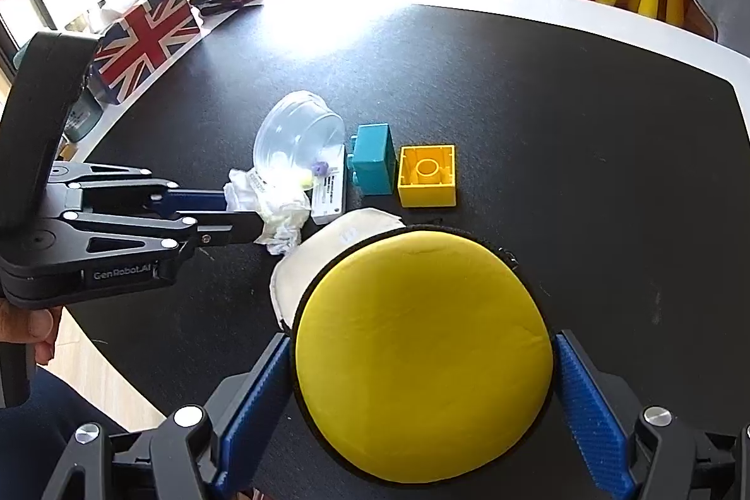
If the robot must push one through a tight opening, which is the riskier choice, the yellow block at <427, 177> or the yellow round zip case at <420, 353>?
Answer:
the yellow round zip case
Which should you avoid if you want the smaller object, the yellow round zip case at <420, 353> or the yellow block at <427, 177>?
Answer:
the yellow round zip case
